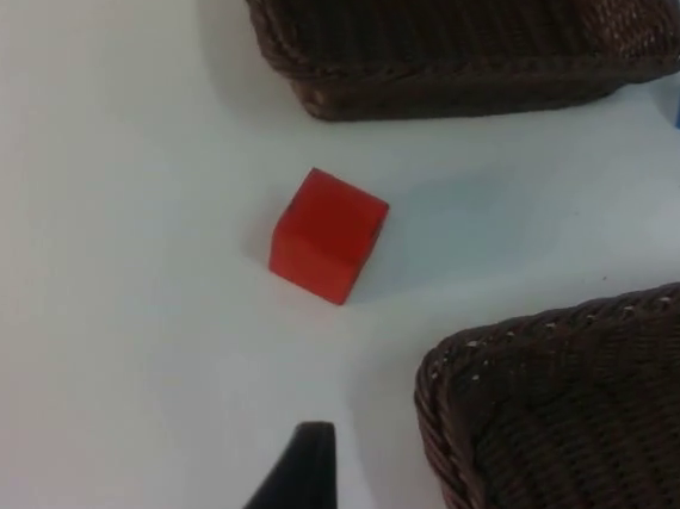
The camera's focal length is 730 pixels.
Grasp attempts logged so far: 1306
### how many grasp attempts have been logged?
1306 grasp attempts

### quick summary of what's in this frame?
A red cube sits on a white surface between two dark brown woven baskets, with a dark shape poking in at the bottom edge.

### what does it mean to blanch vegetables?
Boil briefly, then chill in ice water

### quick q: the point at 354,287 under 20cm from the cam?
No.

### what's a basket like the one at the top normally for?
Holding or storing small items

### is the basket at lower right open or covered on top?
It's open on top.

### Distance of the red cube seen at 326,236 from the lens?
39.3cm.

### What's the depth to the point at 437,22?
53.6cm.

